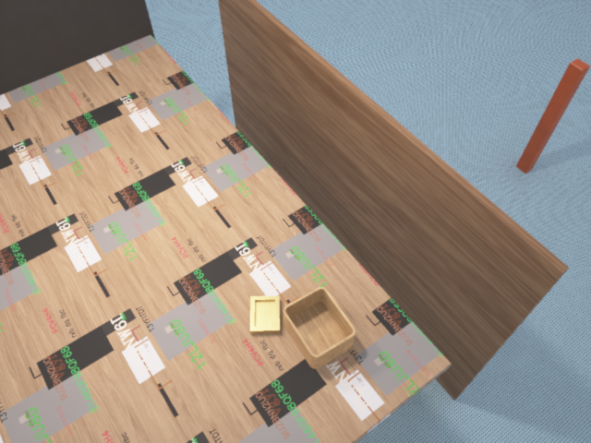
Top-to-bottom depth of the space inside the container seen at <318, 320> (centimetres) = 6
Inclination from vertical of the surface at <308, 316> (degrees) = 90
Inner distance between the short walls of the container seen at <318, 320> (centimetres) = 12
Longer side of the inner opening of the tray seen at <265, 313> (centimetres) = 6
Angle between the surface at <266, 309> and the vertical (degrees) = 90
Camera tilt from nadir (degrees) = 35
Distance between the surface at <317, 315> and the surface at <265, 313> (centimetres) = 11
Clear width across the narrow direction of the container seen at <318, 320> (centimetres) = 9
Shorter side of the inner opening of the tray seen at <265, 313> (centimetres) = 4
